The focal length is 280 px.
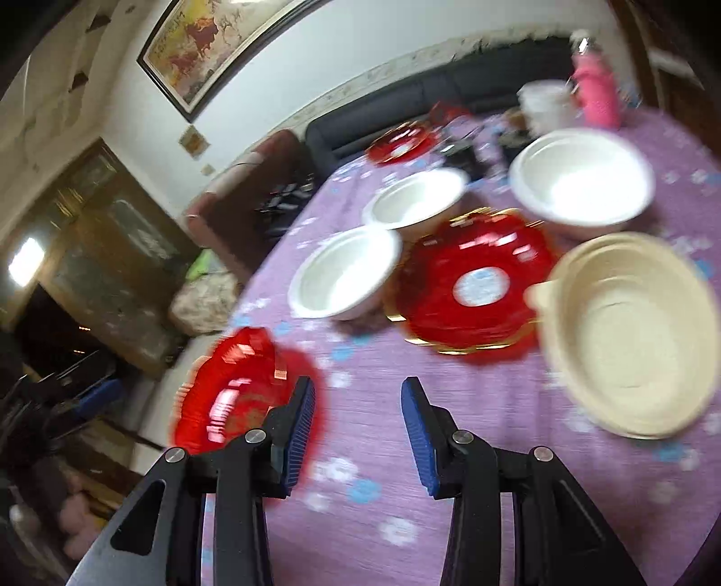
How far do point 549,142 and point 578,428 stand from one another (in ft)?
1.001

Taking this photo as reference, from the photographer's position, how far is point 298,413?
94 millimetres

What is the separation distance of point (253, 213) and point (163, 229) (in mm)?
2187

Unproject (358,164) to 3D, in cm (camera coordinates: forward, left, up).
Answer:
(64.6, -0.6, 38.0)

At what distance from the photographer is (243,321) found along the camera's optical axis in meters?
0.432

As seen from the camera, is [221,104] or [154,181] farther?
[154,181]

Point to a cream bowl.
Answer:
[630,334]

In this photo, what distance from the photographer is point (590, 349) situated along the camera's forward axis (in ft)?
0.497

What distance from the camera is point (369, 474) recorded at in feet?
0.627

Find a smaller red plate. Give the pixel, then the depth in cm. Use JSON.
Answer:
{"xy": [474, 278], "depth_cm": 25.3}

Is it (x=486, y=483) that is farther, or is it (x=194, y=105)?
(x=194, y=105)

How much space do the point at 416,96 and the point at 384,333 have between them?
1382 mm

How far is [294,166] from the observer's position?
159.2 centimetres

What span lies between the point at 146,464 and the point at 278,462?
2.844 metres

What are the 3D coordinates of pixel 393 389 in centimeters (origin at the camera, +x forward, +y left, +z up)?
(23.1, -3.2, -6.7)

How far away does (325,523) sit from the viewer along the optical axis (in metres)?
0.176

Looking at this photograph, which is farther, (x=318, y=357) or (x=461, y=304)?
(x=318, y=357)

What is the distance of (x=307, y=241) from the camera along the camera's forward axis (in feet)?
1.623

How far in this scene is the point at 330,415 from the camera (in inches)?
9.67
